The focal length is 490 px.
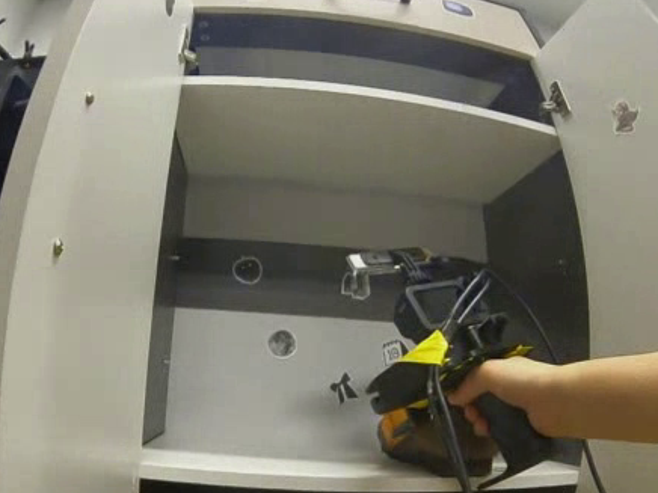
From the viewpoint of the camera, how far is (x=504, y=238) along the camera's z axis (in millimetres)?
734

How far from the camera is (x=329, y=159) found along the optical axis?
2.321 feet

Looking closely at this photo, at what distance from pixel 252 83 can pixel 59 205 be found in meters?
0.394

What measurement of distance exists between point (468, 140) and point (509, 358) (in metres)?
0.369

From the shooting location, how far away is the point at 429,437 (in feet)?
1.409

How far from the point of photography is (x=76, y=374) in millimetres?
223

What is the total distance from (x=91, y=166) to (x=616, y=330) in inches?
19.19

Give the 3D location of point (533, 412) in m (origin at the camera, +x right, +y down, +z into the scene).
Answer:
(0.162, 0.129, 0.325)

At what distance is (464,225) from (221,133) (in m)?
0.416

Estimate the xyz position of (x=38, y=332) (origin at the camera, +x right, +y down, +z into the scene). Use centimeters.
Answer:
(-12.5, 3.7, 17.8)

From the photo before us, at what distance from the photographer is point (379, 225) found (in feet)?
2.506

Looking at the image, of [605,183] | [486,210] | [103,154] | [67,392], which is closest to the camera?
[67,392]

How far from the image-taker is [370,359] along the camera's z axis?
2.315ft

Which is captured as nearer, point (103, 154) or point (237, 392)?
point (103, 154)

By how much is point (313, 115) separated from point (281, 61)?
19.3 centimetres

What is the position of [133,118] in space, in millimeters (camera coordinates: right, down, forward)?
(-139, -118, 338)

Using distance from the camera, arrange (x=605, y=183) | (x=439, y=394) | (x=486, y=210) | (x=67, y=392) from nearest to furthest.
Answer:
(x=67, y=392) → (x=439, y=394) → (x=605, y=183) → (x=486, y=210)

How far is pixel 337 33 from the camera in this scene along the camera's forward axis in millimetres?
660

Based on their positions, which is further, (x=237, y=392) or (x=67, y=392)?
(x=237, y=392)

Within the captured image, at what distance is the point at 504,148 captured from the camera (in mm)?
634

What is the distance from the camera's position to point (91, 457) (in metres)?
0.237

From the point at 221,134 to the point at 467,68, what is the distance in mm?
403
